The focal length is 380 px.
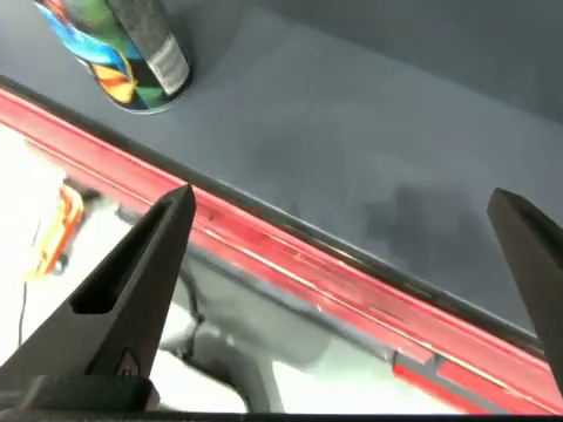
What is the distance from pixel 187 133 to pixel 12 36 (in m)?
0.175

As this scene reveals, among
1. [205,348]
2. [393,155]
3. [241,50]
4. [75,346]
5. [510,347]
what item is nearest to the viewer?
[75,346]

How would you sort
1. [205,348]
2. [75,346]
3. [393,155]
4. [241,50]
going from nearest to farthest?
[75,346] → [393,155] → [241,50] → [205,348]

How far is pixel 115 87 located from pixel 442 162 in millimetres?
235

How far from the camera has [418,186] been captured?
0.856 ft

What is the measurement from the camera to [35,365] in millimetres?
70

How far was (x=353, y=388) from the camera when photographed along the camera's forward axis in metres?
1.028

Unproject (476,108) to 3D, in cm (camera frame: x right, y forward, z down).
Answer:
(14.8, 27.7, -7.8)

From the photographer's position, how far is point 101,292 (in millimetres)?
88

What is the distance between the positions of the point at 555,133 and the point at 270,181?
0.695 ft

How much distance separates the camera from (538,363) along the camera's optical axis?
0.218 m

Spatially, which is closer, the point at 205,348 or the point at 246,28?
the point at 246,28

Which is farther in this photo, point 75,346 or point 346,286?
point 346,286

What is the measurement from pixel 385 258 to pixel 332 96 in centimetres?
13.2

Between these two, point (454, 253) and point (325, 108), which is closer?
point (454, 253)

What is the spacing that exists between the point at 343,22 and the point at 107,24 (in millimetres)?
184

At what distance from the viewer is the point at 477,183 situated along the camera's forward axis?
0.256 metres

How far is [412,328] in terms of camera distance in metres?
0.258

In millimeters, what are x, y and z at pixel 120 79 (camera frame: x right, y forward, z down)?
(-107, 266, -89)

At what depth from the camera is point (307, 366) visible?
3.491 ft

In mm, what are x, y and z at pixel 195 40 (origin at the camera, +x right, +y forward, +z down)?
(-72, 328, -144)

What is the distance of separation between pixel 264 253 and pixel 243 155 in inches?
2.92

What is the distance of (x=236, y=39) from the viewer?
0.325 meters
